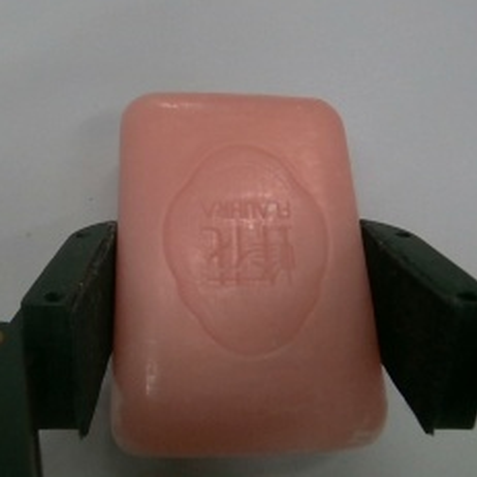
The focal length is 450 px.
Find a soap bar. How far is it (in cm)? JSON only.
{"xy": [248, 281], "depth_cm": 8.0}
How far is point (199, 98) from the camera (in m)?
0.091
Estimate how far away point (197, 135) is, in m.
0.088
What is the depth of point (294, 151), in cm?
8.8
